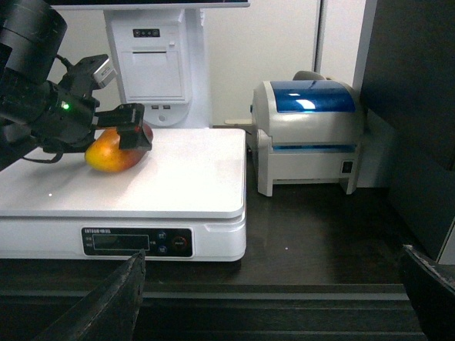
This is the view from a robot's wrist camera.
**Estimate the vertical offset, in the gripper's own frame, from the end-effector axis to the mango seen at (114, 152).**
down: 0.091m

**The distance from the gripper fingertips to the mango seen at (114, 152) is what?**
about 0.365m

